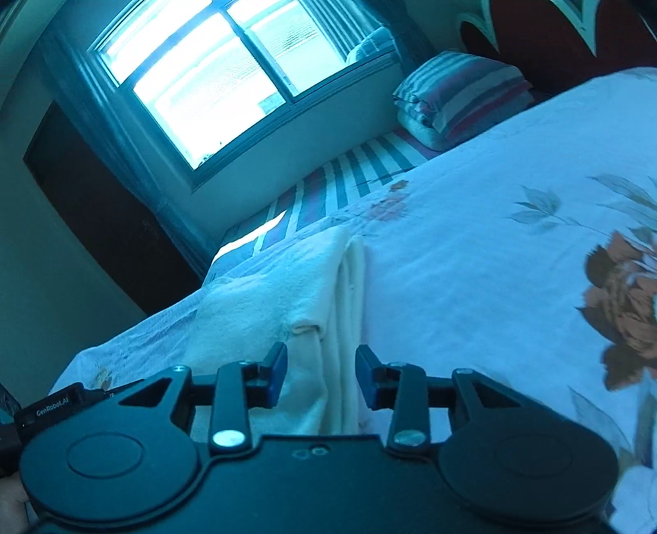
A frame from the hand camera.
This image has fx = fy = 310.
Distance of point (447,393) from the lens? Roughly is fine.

about 83 mm

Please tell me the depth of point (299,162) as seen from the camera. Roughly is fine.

about 1828 mm

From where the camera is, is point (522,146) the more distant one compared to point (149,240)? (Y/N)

N

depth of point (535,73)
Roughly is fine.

about 883 mm

